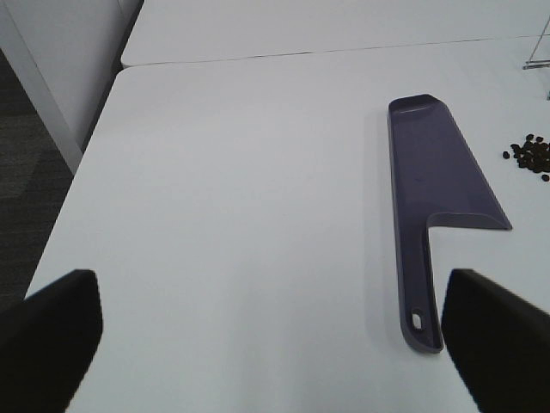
Estimate the distance between the camera and the spot at pixel (407,192). Measure in centimeters.
Answer:
About 48.0 centimetres
In this picture, how far from the camera is the spot at pixel (357,283), in centimeters?
Answer:
About 41.3 centimetres
which is deeper the spot at pixel (14,166) or the spot at pixel (235,151)
Answer:
The spot at pixel (14,166)
The spot at pixel (30,383) — depth, in centimeters?
Answer:
About 8.8 centimetres
How much distance separates the camera from the spot at pixel (47,248), in centimeters?
Answer:
About 46.1 centimetres
90 centimetres — is the spot at pixel (300,287) closer than that to the camera? Answer yes or no.
Answer:
Yes
Give me the direct distance from the spot at pixel (47,248) to the spot at pixel (357,283). Measure in centimeters.
Answer:
About 33.0 centimetres
